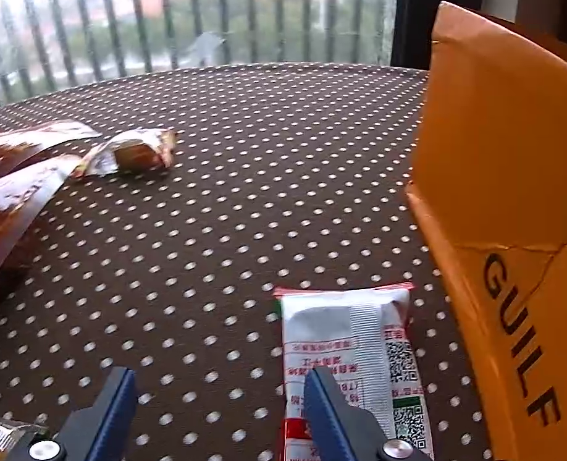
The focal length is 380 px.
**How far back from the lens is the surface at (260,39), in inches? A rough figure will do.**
about 23 in

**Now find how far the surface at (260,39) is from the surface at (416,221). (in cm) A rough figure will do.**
about 49 cm

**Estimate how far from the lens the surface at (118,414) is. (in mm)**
about 83 mm

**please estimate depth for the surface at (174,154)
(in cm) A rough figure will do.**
about 26 cm

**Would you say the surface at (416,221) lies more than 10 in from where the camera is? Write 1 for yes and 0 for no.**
0

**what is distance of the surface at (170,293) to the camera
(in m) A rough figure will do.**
about 0.16 m

